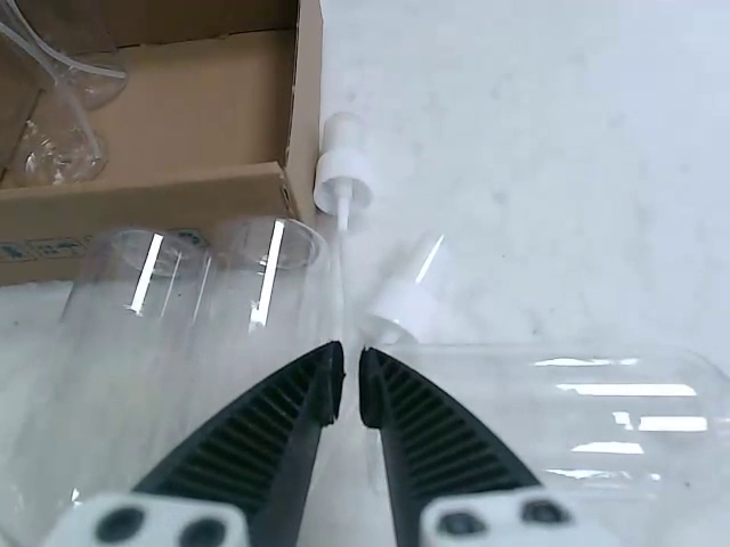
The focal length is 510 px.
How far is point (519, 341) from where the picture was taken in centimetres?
19.5

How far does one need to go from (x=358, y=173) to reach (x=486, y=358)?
8.9 cm

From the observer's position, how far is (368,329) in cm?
19.5

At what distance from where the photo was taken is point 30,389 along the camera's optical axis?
0.205 metres

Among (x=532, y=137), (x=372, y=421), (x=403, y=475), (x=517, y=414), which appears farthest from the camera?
(x=532, y=137)

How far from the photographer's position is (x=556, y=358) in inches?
7.50

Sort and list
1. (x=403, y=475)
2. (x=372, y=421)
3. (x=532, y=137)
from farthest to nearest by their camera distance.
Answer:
(x=532, y=137), (x=372, y=421), (x=403, y=475)

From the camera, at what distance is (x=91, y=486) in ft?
0.537

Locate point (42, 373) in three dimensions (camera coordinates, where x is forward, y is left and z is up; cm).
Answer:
(20.6, 13.3, -4.0)

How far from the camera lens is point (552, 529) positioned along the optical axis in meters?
0.072

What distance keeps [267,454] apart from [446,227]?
0.504 ft

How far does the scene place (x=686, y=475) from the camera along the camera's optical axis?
0.168 m

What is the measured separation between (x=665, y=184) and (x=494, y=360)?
0.116 m

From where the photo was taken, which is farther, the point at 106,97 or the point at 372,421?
the point at 106,97

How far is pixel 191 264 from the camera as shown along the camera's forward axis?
200mm

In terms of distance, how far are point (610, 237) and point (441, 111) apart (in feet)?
0.346

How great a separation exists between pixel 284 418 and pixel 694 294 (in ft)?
0.566

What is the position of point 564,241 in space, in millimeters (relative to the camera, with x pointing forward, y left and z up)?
(218, -80, 14)

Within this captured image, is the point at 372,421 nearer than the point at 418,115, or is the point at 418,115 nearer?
the point at 372,421

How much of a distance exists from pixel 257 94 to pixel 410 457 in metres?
0.243

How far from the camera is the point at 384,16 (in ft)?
0.991

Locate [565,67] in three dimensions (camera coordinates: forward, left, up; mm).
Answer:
(273, -101, 109)

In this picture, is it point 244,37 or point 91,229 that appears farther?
point 244,37
